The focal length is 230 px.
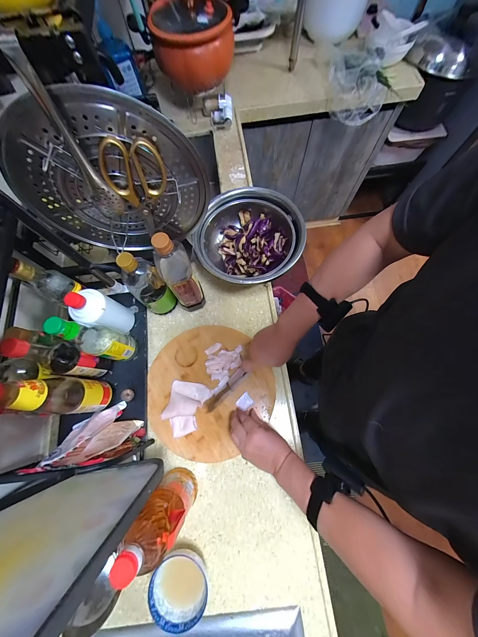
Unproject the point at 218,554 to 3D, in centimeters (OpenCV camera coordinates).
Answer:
(-4.4, 50.4, 48.4)

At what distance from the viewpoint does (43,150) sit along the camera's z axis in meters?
0.318

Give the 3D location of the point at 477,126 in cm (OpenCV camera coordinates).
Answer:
(112.2, -90.0, 108.0)

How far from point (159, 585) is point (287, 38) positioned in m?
1.838

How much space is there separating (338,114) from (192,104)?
0.604m

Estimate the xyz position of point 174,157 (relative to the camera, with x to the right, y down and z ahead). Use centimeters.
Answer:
(-10.4, -25.9, 37.0)

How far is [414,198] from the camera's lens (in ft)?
0.964

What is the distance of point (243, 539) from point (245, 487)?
9.4cm

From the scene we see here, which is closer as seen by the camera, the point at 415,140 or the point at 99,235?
the point at 99,235

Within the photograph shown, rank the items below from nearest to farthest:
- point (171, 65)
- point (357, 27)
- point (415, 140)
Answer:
point (171, 65) → point (357, 27) → point (415, 140)

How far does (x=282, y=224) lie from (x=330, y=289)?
341 millimetres

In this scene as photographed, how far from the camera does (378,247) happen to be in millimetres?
345

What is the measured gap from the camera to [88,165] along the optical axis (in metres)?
0.342

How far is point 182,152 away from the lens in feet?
1.189

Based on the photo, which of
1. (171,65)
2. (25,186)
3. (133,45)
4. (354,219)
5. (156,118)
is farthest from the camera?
(354,219)

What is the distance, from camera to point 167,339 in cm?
63.5

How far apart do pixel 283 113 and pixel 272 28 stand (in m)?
0.366

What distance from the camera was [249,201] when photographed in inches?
26.11

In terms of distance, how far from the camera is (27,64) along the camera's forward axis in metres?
0.238

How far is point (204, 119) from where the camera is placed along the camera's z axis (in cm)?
87.8

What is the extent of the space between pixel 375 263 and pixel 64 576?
0.546 meters

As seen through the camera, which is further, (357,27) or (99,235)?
(357,27)

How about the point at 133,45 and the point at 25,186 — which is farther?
the point at 133,45
